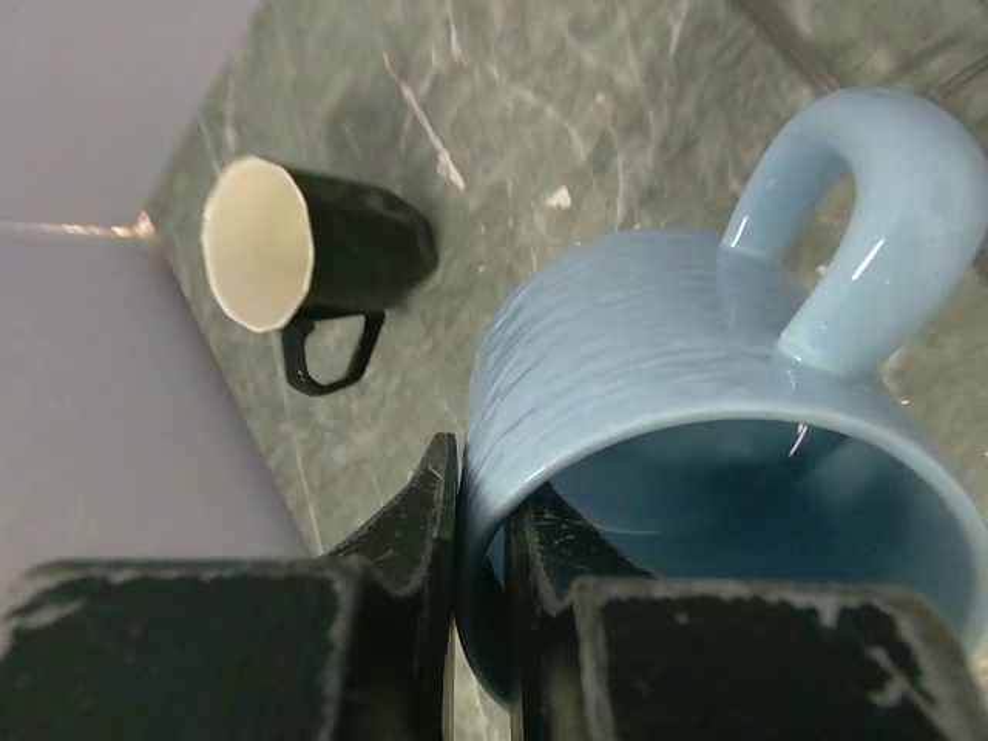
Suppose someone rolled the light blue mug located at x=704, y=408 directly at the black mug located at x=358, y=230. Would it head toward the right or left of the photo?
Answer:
left
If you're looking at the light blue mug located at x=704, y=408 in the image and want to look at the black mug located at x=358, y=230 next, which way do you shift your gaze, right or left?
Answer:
left
